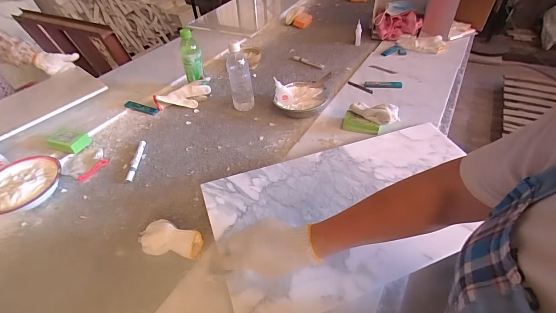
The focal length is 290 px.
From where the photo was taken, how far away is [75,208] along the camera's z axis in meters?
0.634

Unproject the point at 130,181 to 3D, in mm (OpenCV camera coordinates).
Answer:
(-349, 60, 678)

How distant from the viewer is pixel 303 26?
1.341 meters

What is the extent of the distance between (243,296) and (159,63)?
95.4 cm

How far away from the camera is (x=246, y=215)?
537mm

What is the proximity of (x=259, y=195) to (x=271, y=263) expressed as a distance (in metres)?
0.182

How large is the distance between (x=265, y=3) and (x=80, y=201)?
179.8cm

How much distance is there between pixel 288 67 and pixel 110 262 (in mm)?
827

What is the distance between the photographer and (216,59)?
113.5cm

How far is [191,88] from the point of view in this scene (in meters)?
0.896

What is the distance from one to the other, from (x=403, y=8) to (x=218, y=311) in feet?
4.167

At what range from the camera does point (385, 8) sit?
116.8 centimetres

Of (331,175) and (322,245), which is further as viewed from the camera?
(331,175)

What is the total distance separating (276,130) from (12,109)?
84.7 centimetres

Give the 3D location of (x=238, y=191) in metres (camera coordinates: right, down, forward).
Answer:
(-0.080, 0.071, 0.572)

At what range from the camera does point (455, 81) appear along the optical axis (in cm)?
92.7

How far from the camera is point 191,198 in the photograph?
24.99 inches

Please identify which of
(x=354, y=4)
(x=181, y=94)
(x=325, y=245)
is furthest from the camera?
(x=354, y=4)

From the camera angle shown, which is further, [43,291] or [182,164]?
[182,164]

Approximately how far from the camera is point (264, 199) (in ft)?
1.846

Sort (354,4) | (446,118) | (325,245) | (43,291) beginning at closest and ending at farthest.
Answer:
(325,245), (43,291), (446,118), (354,4)

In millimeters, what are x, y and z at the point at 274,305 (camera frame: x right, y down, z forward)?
(-5, 229, 440)

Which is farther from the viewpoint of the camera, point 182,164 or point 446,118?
point 446,118
